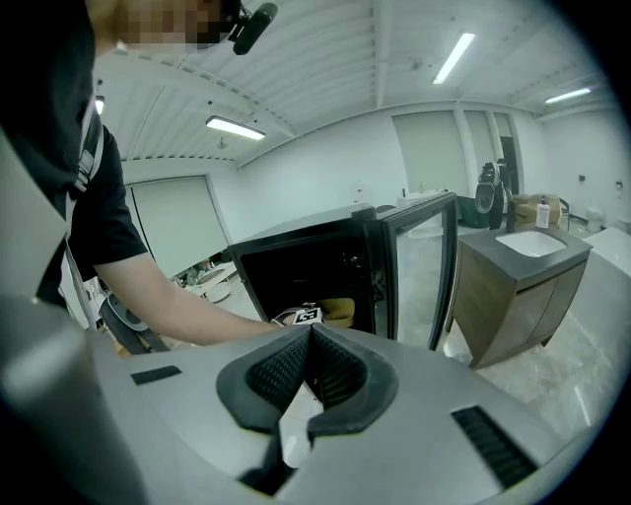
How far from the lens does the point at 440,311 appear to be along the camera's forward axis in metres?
0.459

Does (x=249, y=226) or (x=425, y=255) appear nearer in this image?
(x=425, y=255)

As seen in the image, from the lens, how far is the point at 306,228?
298mm

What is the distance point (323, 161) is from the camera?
3.031 m

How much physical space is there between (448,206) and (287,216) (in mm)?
3604

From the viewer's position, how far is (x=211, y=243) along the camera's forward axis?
10.440 ft

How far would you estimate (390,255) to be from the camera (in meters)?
0.205

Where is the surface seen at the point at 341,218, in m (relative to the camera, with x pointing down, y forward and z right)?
(-0.059, 0.276, 0.051)

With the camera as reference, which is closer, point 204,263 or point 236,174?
point 204,263

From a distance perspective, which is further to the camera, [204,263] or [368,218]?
[204,263]

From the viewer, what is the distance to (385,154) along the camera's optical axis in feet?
8.631

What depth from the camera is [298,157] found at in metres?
3.157

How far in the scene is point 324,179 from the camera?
3154 millimetres

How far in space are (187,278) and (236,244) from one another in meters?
3.418

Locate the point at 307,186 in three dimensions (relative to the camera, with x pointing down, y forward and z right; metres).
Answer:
(-1.461, 3.321, -0.169)

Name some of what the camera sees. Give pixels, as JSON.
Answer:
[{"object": "wooden sink cabinet", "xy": [523, 267]}]

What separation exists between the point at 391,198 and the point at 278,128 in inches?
107.85

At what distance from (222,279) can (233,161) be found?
318.6 centimetres
